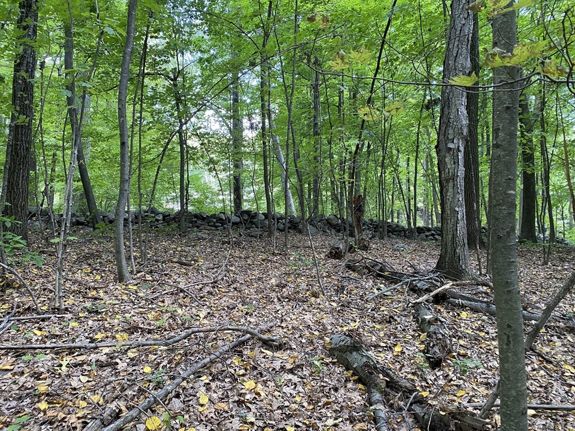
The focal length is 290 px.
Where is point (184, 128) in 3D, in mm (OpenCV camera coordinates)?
(-2388, -2023, 6758)

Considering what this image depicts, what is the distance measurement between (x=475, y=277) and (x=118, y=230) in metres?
5.30

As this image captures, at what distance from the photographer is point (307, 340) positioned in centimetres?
319

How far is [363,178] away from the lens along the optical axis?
1125 centimetres

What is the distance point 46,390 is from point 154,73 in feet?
20.0

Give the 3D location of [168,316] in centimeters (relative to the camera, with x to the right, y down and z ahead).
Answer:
(-138, 117, 337)

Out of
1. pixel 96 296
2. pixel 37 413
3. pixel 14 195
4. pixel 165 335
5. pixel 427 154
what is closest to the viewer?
pixel 37 413

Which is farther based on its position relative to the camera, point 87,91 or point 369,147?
point 369,147

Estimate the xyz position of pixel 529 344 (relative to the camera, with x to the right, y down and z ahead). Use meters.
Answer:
(1.64, 0.88, 1.98)

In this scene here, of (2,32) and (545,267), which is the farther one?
(545,267)

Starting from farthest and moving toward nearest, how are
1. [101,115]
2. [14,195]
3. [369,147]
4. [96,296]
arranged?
[369,147] > [101,115] > [14,195] > [96,296]

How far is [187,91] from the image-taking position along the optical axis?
19.7 ft

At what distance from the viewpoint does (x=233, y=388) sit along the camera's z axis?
7.68ft

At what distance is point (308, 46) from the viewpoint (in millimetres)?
5480

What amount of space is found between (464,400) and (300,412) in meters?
1.25

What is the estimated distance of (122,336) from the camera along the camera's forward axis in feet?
9.25

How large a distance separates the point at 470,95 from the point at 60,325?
26.7 ft

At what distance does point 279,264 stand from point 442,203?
3.24 meters

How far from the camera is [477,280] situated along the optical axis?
4.41m

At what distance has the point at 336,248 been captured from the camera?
6.72 metres

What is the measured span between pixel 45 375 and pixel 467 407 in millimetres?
3145

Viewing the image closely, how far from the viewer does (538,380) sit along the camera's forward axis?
247 centimetres
